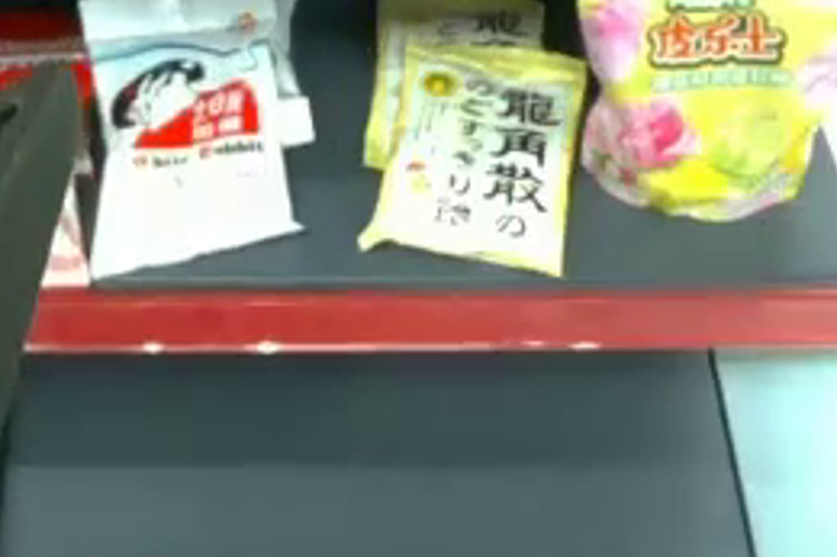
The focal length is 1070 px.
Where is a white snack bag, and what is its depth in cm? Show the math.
Position in the image: (194, 198)
Opposite edges: (105, 131), (288, 120)
Size in the image = √((288 - 105)² + (131 - 120)²) = 183 px
True size ≈ 12.6 cm
Distance = focal length × true size / size in the image = 1070 × 12.6 / 183 = 73.7 cm
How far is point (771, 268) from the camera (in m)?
0.71
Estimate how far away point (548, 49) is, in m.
0.86
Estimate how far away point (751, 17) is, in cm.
64.7
